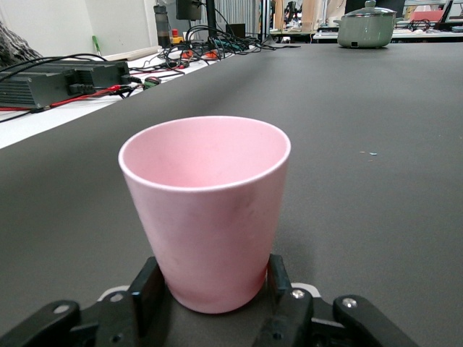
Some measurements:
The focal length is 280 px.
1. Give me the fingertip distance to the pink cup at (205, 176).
The pink cup at (205, 176) is 63 millimeters away.
